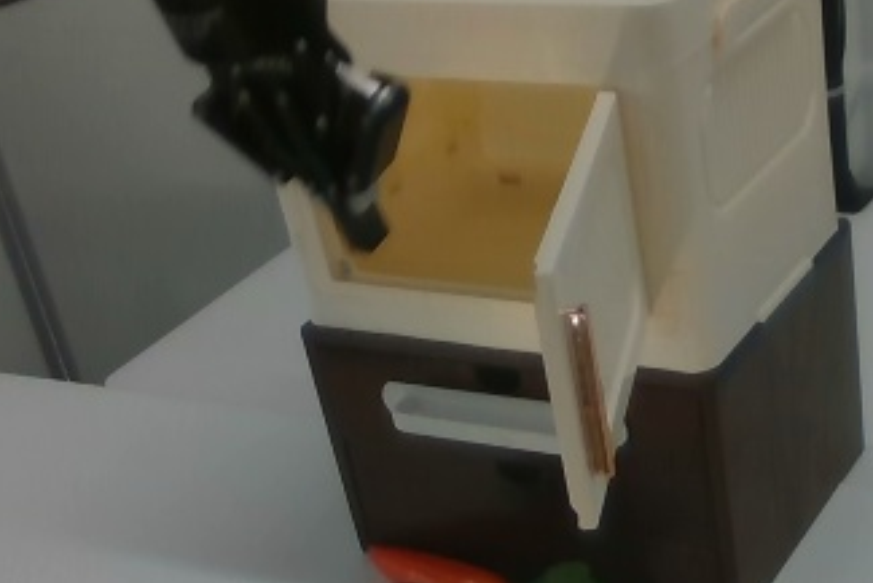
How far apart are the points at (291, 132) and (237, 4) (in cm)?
8.9
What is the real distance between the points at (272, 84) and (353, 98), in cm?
4.3
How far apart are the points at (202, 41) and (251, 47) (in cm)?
2.3
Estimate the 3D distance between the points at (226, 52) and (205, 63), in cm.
1.5
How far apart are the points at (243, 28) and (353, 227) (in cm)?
12.9
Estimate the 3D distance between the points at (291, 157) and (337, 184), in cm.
2.5
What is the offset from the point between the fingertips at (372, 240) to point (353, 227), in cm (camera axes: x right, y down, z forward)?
-0.6, -0.3, -2.0
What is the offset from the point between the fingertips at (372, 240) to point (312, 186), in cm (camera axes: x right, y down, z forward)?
-2.5, -2.1, -3.2
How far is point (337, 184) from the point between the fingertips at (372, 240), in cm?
4.9
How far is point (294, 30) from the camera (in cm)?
74.7
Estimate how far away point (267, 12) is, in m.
0.74
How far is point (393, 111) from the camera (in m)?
0.78
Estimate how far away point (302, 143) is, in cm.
79.9
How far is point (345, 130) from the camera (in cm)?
81.1
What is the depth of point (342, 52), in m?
0.77
